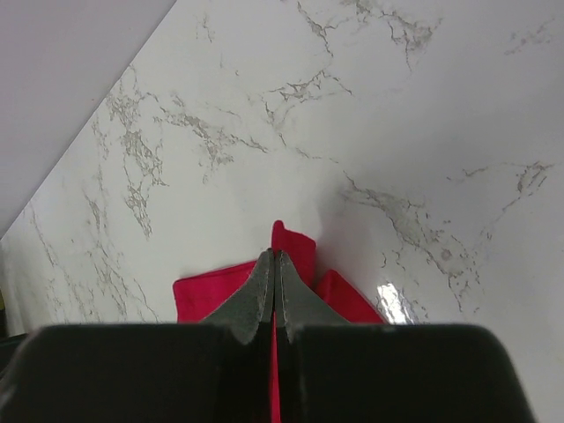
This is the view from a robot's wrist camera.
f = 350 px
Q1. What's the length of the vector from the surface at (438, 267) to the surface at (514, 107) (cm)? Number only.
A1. 6.9

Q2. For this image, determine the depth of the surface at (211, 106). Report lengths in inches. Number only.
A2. 8.9

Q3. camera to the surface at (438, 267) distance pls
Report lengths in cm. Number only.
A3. 14.8

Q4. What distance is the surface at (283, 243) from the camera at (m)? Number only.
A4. 0.163

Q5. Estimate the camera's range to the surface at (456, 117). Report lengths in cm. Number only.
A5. 13.9

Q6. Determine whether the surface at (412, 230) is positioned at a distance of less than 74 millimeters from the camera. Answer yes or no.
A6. No.

